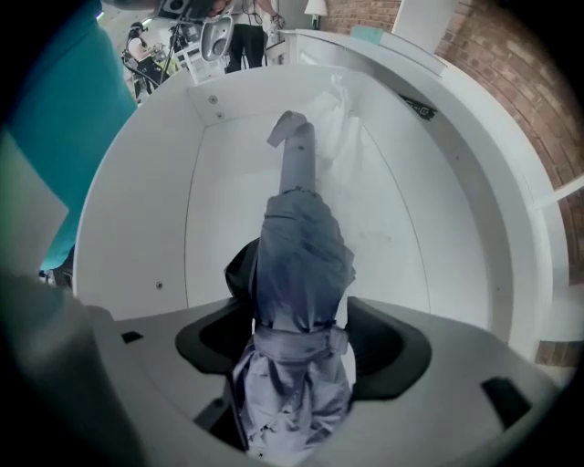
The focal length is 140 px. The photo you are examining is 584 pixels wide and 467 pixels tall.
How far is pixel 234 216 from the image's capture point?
0.149 meters

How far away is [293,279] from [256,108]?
0.258 meters

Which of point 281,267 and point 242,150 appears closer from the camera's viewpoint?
point 281,267

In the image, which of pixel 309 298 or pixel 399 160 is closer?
pixel 309 298

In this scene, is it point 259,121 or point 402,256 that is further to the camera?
point 259,121

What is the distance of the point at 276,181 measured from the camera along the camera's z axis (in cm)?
15.7

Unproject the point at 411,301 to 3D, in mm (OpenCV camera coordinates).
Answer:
(135, 79, 123)

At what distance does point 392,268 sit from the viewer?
13.3 centimetres

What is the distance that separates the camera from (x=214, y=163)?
0.167 meters

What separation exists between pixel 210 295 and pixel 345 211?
179 millimetres

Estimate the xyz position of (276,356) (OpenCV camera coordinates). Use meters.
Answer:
(-0.011, 0.067, 0.060)

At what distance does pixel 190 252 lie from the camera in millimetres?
142

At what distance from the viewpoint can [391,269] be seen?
0.133m

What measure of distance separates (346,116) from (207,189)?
0.743 feet

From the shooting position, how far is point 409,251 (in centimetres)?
13.6

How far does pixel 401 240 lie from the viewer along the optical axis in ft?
0.457

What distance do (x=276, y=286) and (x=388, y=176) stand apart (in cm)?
19.2
